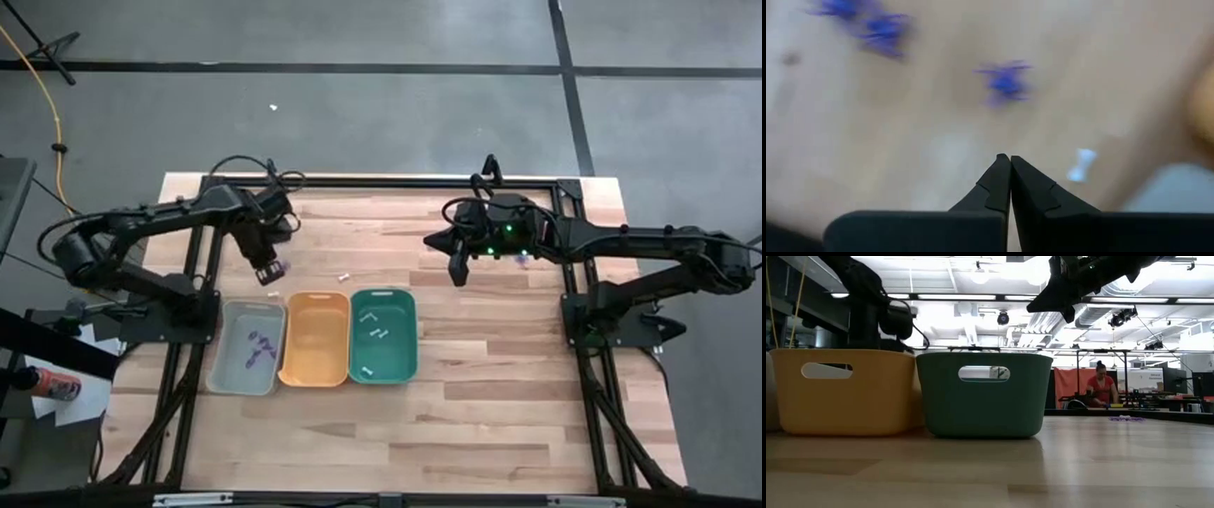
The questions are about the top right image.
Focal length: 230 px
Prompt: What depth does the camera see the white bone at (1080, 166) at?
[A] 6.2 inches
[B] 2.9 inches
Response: [A]

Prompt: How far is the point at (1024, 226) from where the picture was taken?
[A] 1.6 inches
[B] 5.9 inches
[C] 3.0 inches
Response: [C]

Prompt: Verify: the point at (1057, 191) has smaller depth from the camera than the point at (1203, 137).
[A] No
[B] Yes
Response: [B]

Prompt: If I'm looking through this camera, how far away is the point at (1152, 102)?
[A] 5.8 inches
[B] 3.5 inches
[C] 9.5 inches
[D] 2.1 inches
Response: [A]

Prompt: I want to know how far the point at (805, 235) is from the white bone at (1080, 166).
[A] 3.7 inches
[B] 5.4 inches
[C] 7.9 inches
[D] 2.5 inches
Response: [C]

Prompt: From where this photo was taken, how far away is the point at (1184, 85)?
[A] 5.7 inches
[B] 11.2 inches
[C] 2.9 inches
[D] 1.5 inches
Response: [A]

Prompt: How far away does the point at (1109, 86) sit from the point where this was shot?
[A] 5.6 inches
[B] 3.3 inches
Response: [A]

